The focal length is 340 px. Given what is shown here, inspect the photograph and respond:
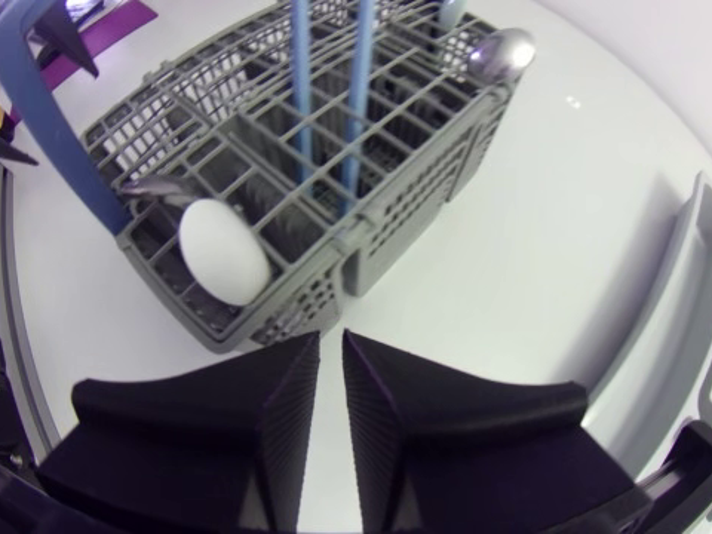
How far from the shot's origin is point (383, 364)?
0.07 metres

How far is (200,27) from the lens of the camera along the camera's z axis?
0.35m

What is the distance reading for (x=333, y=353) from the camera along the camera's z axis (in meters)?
0.21

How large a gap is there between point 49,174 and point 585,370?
1.864 feet

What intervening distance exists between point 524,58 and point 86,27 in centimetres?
86.6

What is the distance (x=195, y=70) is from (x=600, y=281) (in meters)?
0.32

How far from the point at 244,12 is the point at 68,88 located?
31.2 centimetres

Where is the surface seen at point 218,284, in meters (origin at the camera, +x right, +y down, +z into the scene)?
(-0.040, 0.005, 0.094)

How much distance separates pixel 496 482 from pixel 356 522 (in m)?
0.19

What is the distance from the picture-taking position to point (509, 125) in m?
0.28

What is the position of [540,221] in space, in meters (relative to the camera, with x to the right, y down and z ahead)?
(0.150, -0.035, 0.242)

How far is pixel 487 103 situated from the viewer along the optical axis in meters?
0.13

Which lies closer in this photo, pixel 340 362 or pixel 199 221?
pixel 199 221

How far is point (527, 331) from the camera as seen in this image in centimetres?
21.2

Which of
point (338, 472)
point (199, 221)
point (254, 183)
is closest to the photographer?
point (199, 221)

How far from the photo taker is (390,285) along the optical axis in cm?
22.3

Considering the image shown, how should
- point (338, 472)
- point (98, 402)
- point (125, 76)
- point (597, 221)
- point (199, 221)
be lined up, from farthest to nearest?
1. point (125, 76)
2. point (597, 221)
3. point (338, 472)
4. point (199, 221)
5. point (98, 402)

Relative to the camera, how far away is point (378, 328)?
21.3cm

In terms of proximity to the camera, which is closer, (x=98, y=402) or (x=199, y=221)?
(x=98, y=402)

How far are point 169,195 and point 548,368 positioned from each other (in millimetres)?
243

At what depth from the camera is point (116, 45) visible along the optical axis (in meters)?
0.36

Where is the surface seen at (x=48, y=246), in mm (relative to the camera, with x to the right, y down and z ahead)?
(-306, -15, 231)

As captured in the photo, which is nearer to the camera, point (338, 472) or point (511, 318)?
point (338, 472)
